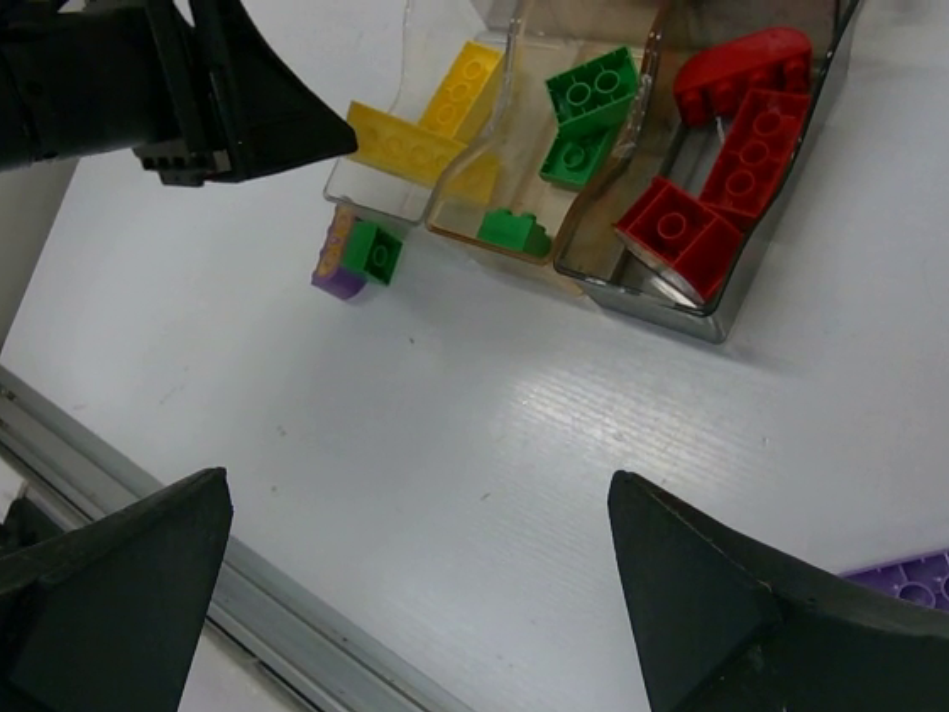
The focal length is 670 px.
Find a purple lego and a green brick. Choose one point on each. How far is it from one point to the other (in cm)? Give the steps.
Purple lego: at (932, 579), depth ≈ 26.0 cm
Green brick: at (594, 92), depth ≈ 36.2 cm
Gap in the image plane ≈ 26.4 cm
Depth gap = 36.2 - 26.0 = 10.2 cm
Distance = sqrt(gap in the image plane^2 + depth gap^2) = sqrt(26.4^2 + 10.2^2) = 28.3 cm
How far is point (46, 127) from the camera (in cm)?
26.3
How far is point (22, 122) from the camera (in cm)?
25.7
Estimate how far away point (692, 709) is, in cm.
9.9
